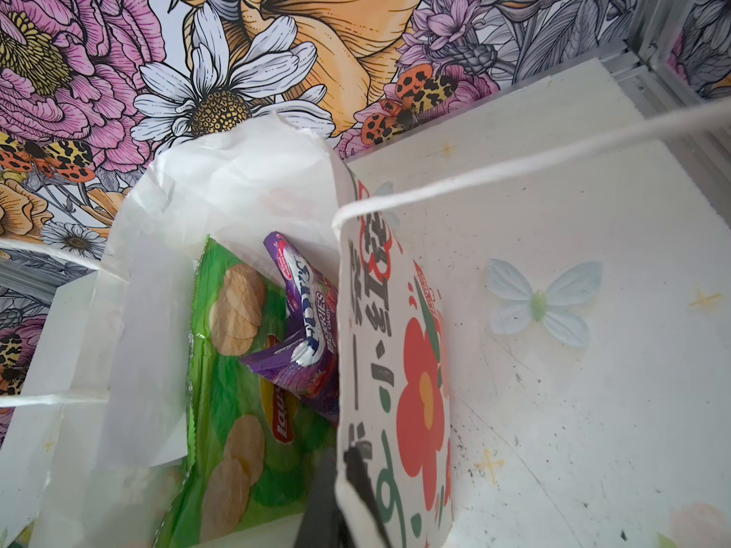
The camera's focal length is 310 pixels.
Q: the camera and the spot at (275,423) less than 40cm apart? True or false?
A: true
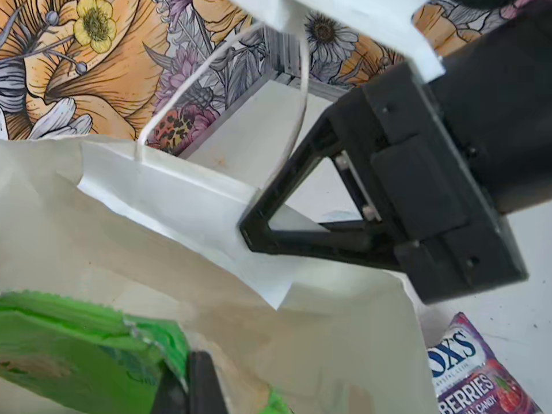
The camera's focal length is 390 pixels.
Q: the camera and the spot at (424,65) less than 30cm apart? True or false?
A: true
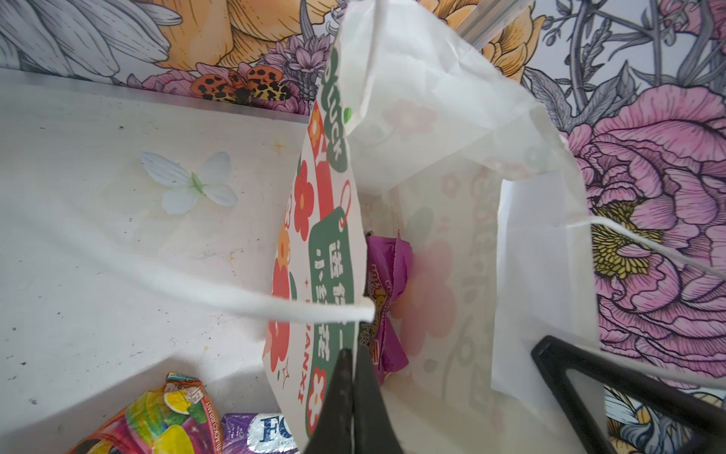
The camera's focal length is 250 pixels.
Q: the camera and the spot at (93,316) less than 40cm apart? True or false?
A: true
